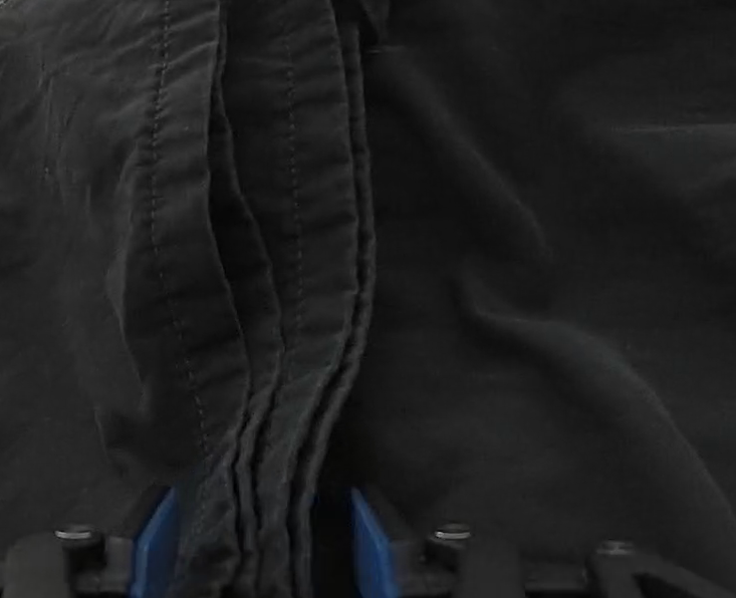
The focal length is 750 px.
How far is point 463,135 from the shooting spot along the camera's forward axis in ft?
0.725

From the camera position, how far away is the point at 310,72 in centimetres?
21.9

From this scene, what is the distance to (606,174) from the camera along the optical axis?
20.6cm

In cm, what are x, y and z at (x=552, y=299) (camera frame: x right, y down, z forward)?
(4.9, 0.0, 19.4)

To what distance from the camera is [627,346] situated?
7.13 inches

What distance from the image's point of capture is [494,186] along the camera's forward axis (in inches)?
8.26

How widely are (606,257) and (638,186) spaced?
0.075 ft

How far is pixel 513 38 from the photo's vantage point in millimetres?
230

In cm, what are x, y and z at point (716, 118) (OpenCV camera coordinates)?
(10.8, -5.5, 21.0)

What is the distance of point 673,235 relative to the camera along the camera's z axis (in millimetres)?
191

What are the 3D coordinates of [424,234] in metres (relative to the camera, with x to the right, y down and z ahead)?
(0.016, -0.018, 0.212)

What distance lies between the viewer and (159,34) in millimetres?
227

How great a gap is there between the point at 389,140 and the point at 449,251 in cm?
4.2

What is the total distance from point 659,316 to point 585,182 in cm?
4.7

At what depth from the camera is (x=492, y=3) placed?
23.2 cm
